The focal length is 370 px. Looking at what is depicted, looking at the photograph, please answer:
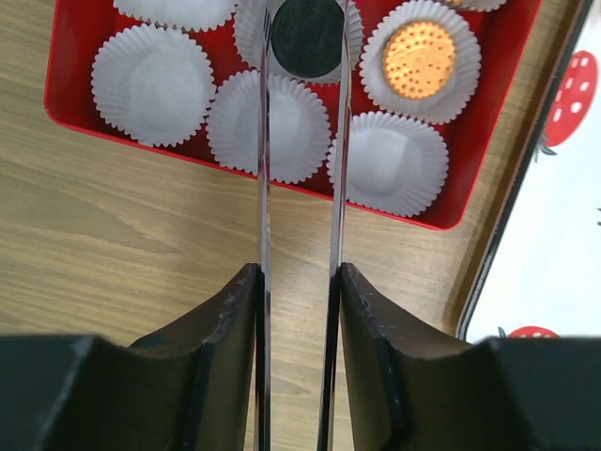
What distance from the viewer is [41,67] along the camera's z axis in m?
0.250

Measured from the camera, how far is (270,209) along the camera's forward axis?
27.5cm

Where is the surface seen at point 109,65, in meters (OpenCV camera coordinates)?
(-0.122, -0.103, 0.229)

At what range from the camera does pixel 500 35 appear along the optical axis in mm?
223

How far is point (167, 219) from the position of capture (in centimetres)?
27.4

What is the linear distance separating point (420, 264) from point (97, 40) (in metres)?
0.268

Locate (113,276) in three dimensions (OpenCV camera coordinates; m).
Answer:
(-0.147, 0.037, 0.281)

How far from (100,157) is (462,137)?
25.2 centimetres

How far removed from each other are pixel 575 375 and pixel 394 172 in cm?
24.3

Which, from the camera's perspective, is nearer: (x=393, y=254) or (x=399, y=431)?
(x=399, y=431)

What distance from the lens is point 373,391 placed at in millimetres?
76

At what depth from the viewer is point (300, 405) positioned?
30.8cm

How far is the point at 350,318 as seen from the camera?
0.110m

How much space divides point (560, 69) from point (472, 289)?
0.163 m

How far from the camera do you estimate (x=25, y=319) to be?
0.939ft

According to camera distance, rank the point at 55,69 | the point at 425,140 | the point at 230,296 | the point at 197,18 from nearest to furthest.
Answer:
the point at 230,296 < the point at 55,69 < the point at 197,18 < the point at 425,140

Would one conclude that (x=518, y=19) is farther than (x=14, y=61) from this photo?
No
